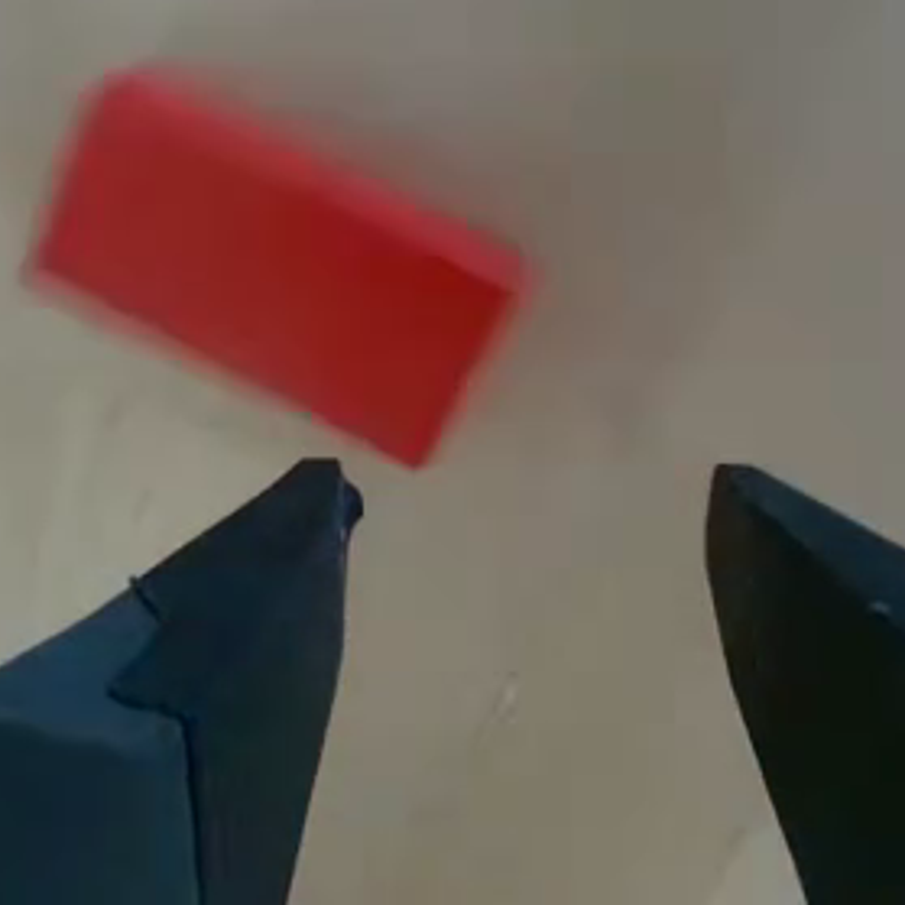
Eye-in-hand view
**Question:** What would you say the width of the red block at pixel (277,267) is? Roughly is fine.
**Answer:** about 3 centimeters

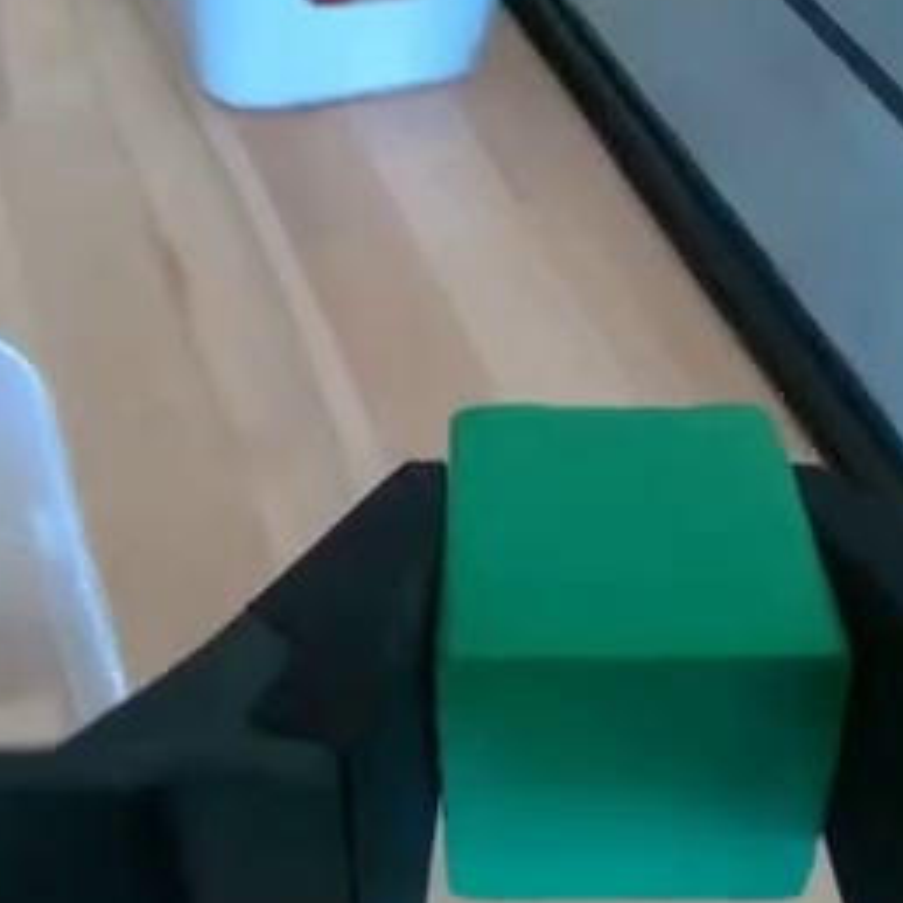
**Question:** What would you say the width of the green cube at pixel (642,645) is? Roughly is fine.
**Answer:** about 3 centimeters

